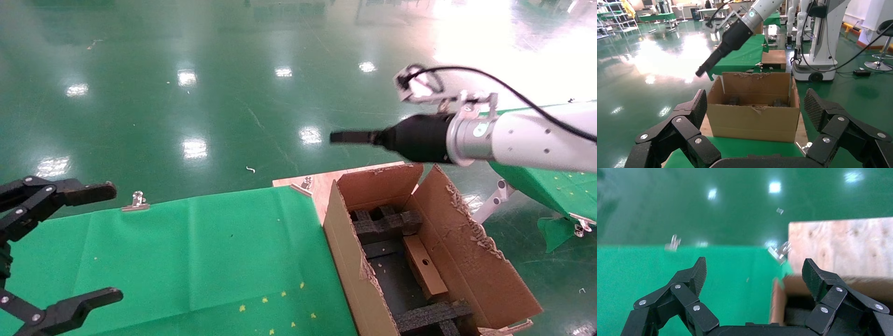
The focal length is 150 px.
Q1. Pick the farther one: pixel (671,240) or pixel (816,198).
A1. pixel (671,240)

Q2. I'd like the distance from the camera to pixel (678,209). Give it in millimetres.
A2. 733

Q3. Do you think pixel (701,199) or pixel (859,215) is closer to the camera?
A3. pixel (859,215)

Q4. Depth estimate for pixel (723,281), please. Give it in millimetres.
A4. 547

